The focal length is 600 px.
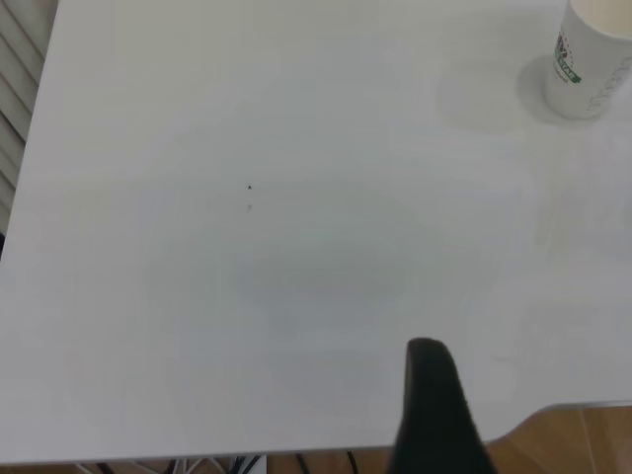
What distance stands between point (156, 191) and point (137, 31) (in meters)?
0.199

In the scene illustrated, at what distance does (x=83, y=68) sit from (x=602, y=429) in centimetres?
115.5

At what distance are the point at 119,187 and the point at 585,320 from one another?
41.6cm

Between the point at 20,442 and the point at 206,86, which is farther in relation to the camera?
the point at 206,86

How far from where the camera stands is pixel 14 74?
0.657 m

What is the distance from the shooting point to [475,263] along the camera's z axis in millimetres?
513

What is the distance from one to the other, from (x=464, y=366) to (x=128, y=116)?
38.9cm

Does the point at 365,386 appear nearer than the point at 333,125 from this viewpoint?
Yes

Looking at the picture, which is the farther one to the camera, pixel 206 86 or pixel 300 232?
pixel 206 86

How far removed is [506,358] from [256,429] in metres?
0.201

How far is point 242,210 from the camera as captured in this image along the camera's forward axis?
21.31 inches

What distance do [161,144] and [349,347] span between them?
10.39 inches

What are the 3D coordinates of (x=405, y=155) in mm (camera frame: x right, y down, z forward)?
(77, -83, 563)

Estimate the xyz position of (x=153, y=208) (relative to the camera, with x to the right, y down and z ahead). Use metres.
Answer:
(-0.152, -0.032, 0.544)

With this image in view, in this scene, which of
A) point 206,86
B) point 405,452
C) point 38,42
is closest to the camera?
point 405,452

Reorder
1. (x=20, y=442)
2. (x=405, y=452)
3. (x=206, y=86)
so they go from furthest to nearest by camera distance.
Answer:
(x=206, y=86) → (x=20, y=442) → (x=405, y=452)

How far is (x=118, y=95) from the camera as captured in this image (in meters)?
0.602

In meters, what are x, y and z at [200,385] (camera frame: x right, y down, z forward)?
(-0.095, 0.111, 0.474)

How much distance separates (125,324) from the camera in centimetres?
49.7

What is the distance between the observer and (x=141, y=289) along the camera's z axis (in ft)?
1.674

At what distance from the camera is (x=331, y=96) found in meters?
0.596

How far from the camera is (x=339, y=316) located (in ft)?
1.626

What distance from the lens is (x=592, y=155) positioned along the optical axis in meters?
0.558
